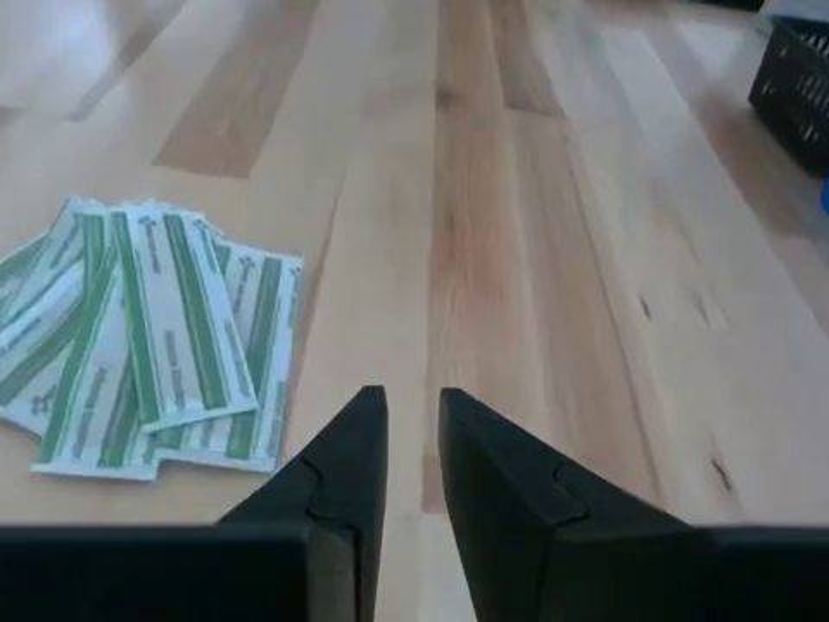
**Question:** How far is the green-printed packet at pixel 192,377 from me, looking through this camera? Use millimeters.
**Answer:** It's 184 mm away.

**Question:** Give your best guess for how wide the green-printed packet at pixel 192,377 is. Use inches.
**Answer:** Just about 1.4 in.

